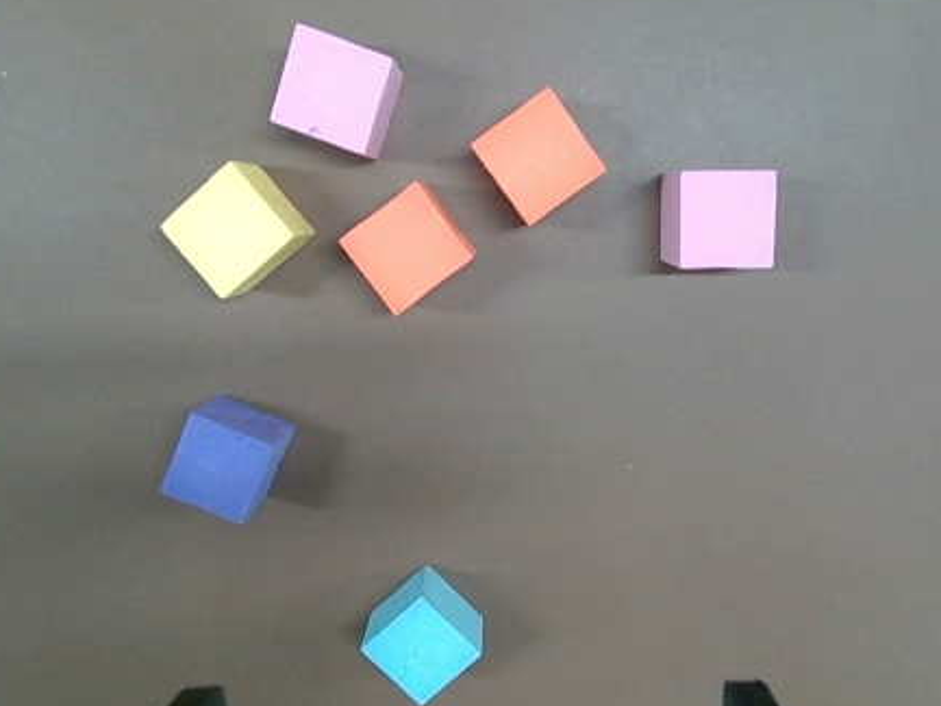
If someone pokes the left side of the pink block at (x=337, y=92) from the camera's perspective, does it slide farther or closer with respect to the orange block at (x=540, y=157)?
closer
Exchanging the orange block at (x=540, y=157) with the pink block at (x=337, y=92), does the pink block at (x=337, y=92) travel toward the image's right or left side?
right
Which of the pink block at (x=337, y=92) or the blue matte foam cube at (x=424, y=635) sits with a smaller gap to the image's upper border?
the pink block
